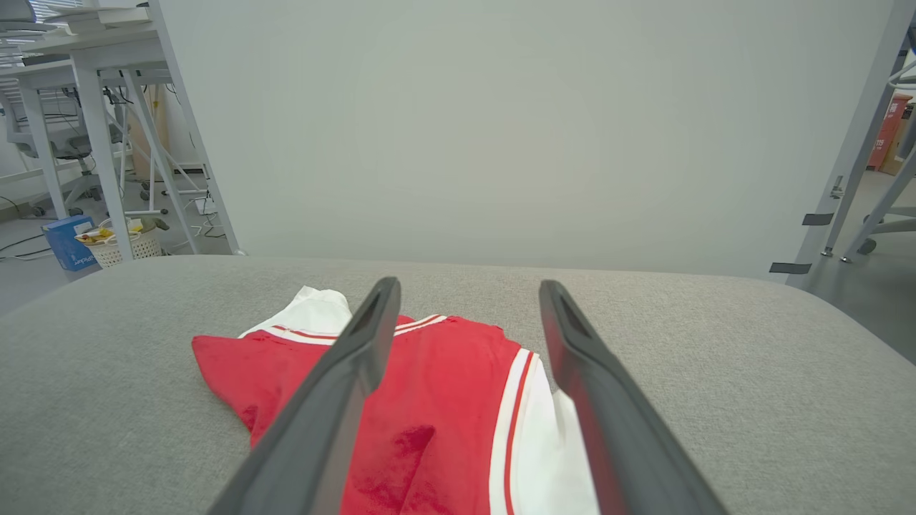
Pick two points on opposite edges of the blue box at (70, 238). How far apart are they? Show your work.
True size: about 21.8 cm
Opposite edges: (65, 218), (80, 269)
Size in the image = sqrt((80 - 65)^2 + (269 - 218)^2) = 53 px
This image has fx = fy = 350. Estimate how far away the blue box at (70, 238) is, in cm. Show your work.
Depth = focal length * true size / size in the image = 350 * 21.8 / 53 = 144.0 cm
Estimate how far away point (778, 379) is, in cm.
28.0
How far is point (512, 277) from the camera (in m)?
0.456
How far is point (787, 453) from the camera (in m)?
0.222
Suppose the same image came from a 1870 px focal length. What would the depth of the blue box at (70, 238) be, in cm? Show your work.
Depth = focal length * true size / size in the image = 1870 * 21.8 / 53 = 769.2 cm
